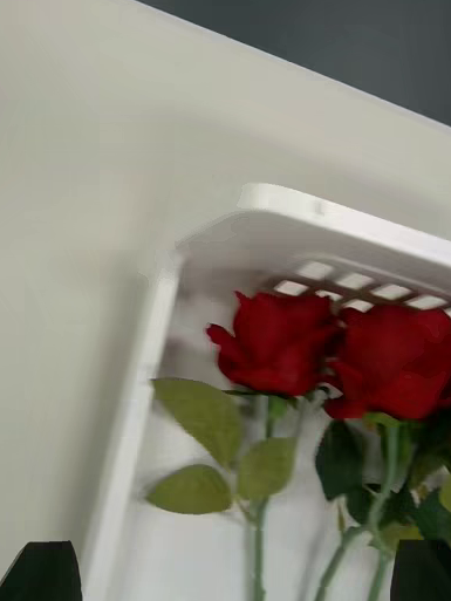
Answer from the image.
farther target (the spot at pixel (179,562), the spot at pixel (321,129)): spot at pixel (321,129)
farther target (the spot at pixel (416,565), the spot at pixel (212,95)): spot at pixel (212,95)
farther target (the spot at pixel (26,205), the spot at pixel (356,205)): spot at pixel (356,205)
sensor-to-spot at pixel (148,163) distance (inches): 13.3
